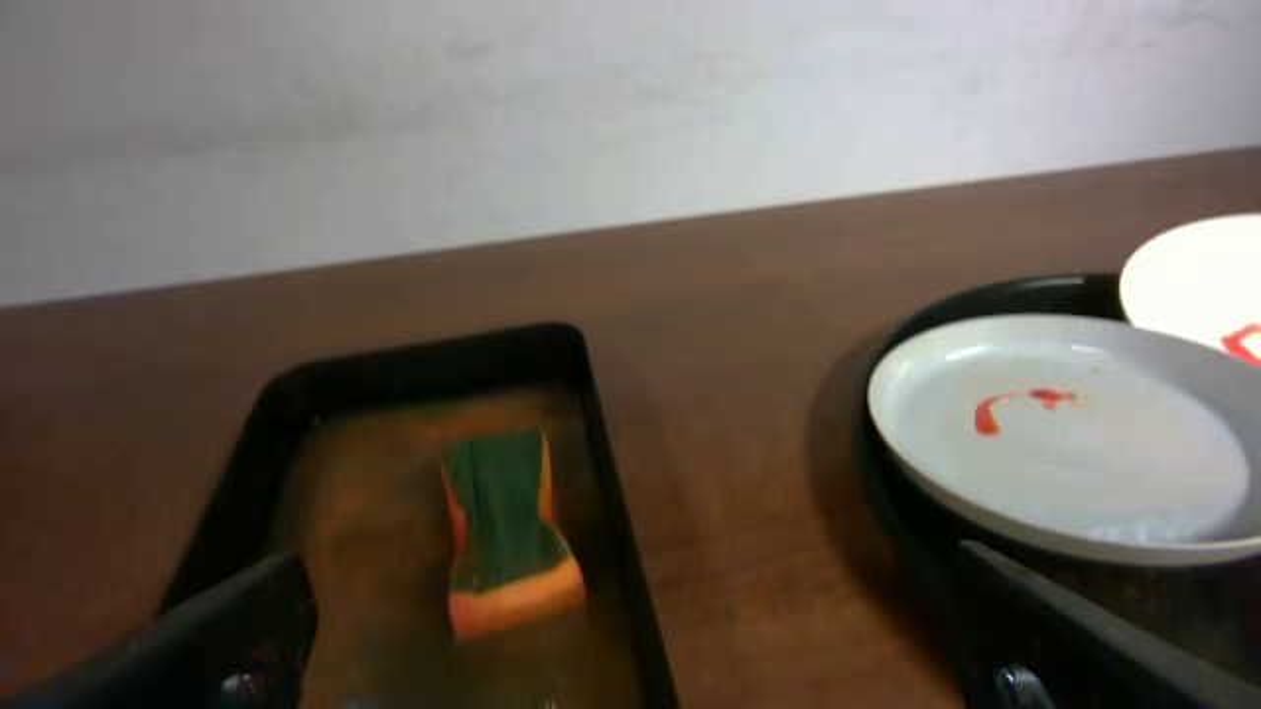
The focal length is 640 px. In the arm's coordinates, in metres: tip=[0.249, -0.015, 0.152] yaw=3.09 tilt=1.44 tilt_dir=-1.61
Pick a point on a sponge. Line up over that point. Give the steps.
Sponge: at (515, 568)
Spot straight below the gripper: below the image
Gap right in the image ≈ -0.058 m
Gap up in the image ≈ 0.109 m
Image right, in the arm's axes = (cos(yaw), sin(yaw)) = (cos(3.09), sin(3.09)) = (-0.999, 0.052)
Image up, in the arm's axes = (-sin(yaw), cos(yaw)) = (-0.052, -0.999)
Move = gap right × image right + gap up × image up = -0.058 × (-0.999, 0.052) + 0.109 × (-0.052, -0.999) = (0.052, -0.112) m
Target = tip + move = (0.249, -0.015) + (0.052, -0.112) = (0.301, -0.127) m
Length of the move = √(0.052² + (-0.112)²) = 0.123 m
Lined up already (within 0.02 m)? 0.123 ≥ 0.02, so no
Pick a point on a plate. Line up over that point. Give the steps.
Plate: at (1066, 424)
Spot straight below the gripper: below the image
Gap right in the image ≈ 0.212 m
Gap up in the image ≈ 0.191 m
Image right, in the arm's axes = (cos(yaw), sin(yaw)) = (cos(3.09), sin(3.09)) = (-0.999, 0.052)
Image up, in the arm's axes = (-sin(yaw), cos(yaw)) = (-0.052, -0.999)
Move = gap right × image right + gap up × image up = 0.212 × (-0.999, 0.052) + 0.191 × (-0.052, -0.999) = (-0.222, -0.180) m
Target = tip + move = (0.249, -0.015) + (-0.222, -0.180) = (0.027, -0.195) m
Length of the move = √((-0.222)² + (-0.180)²) = 0.286 m
Lined up already (within 0.02 m)? 0.286 ≥ 0.02, so no
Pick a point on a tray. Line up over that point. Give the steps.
Tray: at (330, 489)
Spot straight below the gripper: below the image
Gap right in the image ≈ -0.176 m
Gap up in the image ≈ 0.184 m
Image right, in the arm's axes = (cos(yaw), sin(yaw)) = (cos(3.09), sin(3.09)) = (-0.999, 0.052)
Image up, in the arm's axes = (-sin(yaw), cos(yaw)) = (-0.052, -0.999)
Move = gap right × image right + gap up × image up = -0.176 × (-0.999, 0.052) + 0.184 × (-0.052, -0.999) = (0.166, -0.193) m
Target = tip + move = (0.249, -0.015) + (0.166, -0.193) = (0.415, -0.208) m
Length of the move = √(0.166² + (-0.193)²) = 0.255 m
Lined up already (within 0.02 m)? 0.255 ≥ 0.02, so no
